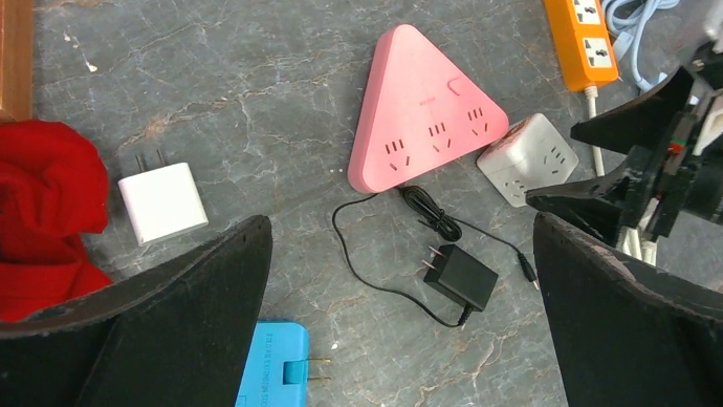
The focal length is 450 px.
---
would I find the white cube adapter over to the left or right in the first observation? Right
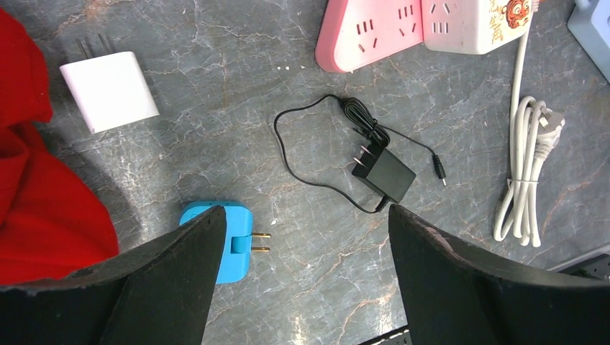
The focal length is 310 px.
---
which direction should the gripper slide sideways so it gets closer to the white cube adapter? Left
